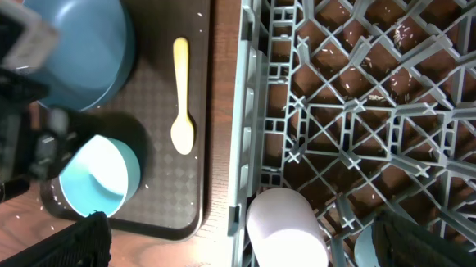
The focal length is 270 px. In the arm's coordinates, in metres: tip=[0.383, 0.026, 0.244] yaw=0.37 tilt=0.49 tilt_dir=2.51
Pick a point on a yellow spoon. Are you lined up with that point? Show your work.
Yellow spoon: at (183, 132)
Spot straight below the gripper: (290, 161)
Offset right in the image ≈ -0.147 m
Offset up in the image ≈ 0.035 m
Image right, in the arm's axes = (cos(yaw), sin(yaw)) = (cos(0.37), sin(0.37)) = (0.932, 0.362)
Image up, in the arm's axes = (-sin(yaw), cos(yaw)) = (-0.362, 0.932)
Move = offset right × image right + offset up × image up = -0.147 × (0.932, 0.362) + 0.035 × (-0.362, 0.932) = (-0.150, -0.021) m
Goal = tip + move = (0.383, 0.026) + (-0.150, -0.021) = (0.233, 0.005) m
Length of the move = √((-0.150)² + (-0.021)²) = 0.151 m
Lined up (within 0.02 m)? 0.151 ≥ 0.02, so no
